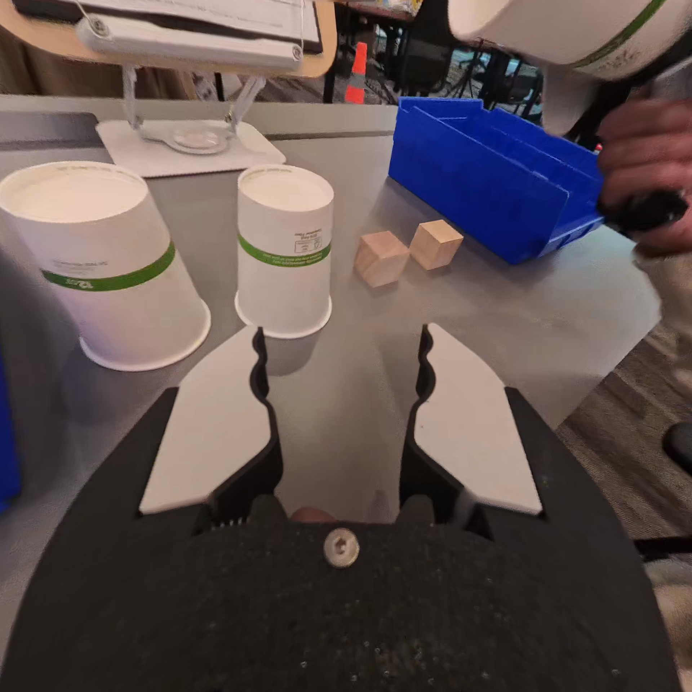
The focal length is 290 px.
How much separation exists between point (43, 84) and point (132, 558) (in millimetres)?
1731

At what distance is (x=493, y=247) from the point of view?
0.400 metres

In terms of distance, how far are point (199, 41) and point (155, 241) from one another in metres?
0.259

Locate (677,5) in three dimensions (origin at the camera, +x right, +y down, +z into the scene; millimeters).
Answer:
(164, -168, 144)

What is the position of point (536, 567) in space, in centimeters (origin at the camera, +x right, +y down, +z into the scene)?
(3.3, 3.8, 5.0)

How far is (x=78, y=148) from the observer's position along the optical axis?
1.217ft

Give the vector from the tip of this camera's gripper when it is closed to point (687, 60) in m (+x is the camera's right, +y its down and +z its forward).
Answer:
(0.200, -0.157, 0.026)

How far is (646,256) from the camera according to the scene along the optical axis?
24.0 centimetres

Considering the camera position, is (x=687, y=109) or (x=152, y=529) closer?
(x=152, y=529)

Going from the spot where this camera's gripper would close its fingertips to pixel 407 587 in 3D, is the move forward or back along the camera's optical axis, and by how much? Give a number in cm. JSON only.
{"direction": "back", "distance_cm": 9.9}

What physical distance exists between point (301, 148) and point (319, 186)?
1.241 ft

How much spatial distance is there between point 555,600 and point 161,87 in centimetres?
185.8

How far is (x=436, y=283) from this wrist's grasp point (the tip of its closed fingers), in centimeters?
23.2

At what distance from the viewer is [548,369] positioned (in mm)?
287

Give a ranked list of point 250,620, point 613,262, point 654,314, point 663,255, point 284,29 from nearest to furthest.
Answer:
point 250,620 < point 663,255 < point 284,29 < point 654,314 < point 613,262

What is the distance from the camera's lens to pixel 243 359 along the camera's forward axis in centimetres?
10.1

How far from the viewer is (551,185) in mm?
312

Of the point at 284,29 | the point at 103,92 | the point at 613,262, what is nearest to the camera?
the point at 284,29

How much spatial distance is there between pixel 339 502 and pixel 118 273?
0.608 feet

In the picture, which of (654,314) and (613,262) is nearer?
(654,314)

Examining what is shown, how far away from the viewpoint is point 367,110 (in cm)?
70.1

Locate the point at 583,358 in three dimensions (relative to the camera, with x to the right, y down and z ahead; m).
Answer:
(0.251, 0.013, 0.306)

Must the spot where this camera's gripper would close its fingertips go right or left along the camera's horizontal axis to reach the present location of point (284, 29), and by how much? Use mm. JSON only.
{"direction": "left", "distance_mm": 69}

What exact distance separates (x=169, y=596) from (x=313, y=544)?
2.2cm

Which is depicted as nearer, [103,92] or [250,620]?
[250,620]

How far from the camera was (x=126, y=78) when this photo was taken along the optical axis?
312 millimetres

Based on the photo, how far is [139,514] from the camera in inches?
2.26
